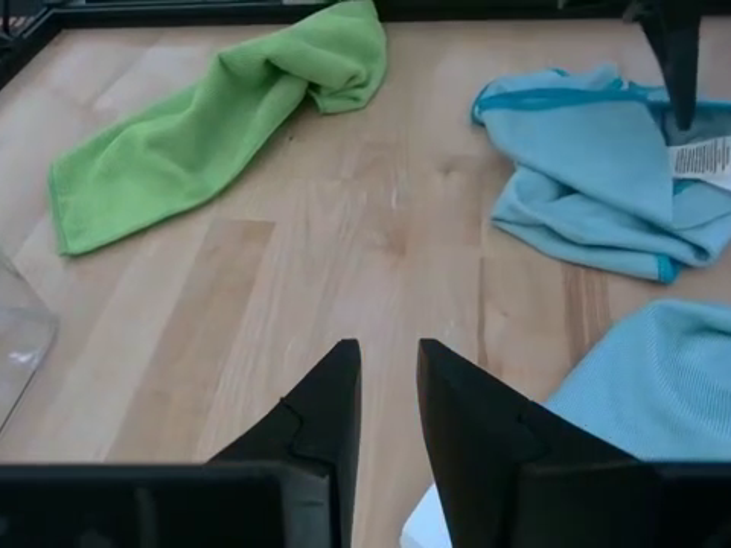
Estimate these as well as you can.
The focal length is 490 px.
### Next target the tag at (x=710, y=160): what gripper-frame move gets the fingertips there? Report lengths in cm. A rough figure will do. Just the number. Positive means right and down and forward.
+21, -2, +20

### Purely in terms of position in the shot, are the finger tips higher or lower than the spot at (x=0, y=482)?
higher

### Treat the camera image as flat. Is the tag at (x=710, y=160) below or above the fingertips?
above

